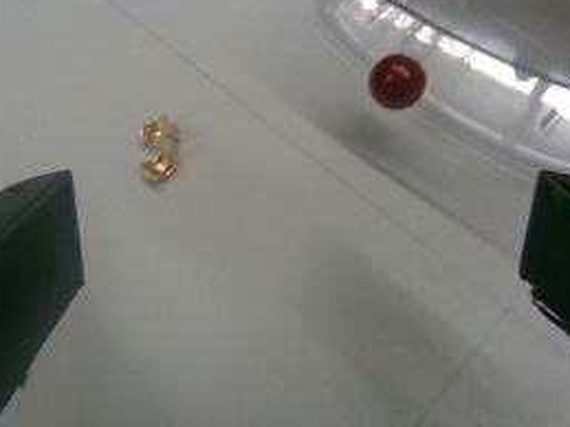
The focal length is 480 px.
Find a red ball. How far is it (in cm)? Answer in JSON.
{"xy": [399, 75], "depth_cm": 14.3}
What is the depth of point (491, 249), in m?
0.15
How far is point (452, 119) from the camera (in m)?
0.17
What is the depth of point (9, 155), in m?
0.19
